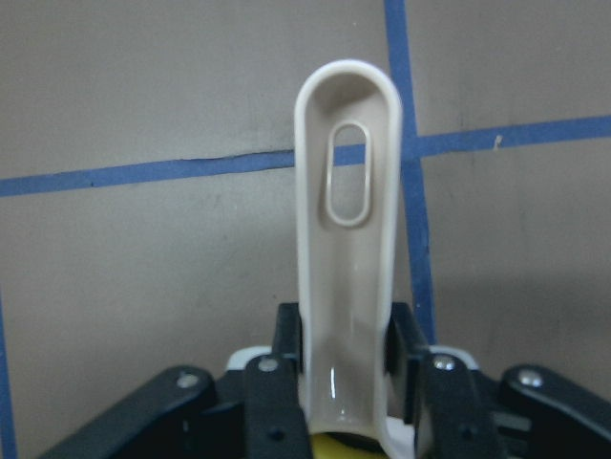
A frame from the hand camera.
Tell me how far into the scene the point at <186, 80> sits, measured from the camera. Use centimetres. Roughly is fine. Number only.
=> 23
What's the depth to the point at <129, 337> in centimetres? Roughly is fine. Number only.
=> 24
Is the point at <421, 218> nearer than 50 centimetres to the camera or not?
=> Yes
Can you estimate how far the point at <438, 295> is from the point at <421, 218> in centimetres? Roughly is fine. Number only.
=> 4
